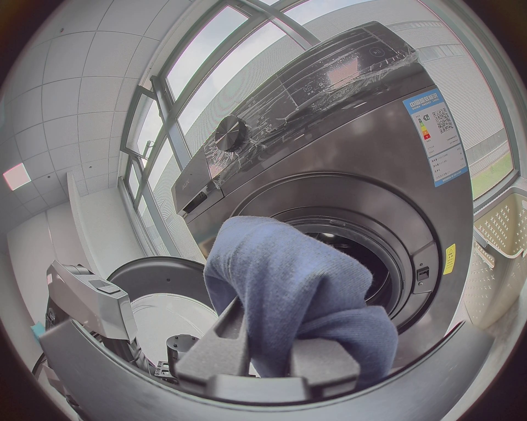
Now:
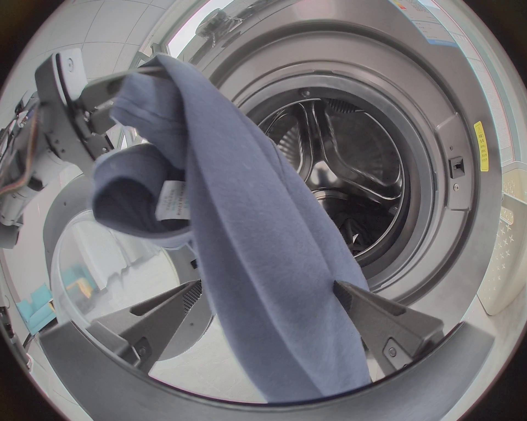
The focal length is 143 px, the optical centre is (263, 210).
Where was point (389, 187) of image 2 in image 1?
hidden
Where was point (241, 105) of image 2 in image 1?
hidden
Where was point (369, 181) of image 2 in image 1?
hidden
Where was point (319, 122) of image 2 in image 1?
hidden
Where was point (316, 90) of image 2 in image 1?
[330, 232]
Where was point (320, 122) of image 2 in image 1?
hidden
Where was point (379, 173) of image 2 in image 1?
hidden
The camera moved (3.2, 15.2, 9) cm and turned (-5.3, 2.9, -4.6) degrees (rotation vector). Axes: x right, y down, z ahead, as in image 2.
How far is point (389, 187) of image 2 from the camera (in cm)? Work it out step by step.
Same point in image 1: hidden, so can't triangulate
Depth ≈ 32.7 cm
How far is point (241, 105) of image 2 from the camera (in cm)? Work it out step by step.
Same point in image 1: hidden, so can't triangulate
Depth ≈ 15.8 cm
